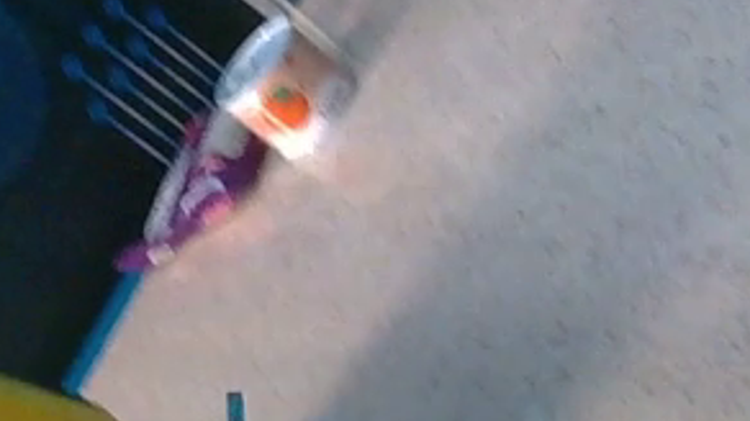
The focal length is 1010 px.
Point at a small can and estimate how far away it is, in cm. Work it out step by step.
Location: (286, 85)
Endpoints: (253, 131), (317, 47)
Size in the image = sqrt((317 - 253)^2 + (131 - 47)^2) = 106 px
Physical size: about 7.0 cm
Distance = focal length * physical size / size in the image = 1010 * 7.0 / 106 = 66.7 cm
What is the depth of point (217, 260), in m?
0.697
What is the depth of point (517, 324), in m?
0.399
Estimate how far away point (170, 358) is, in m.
0.655
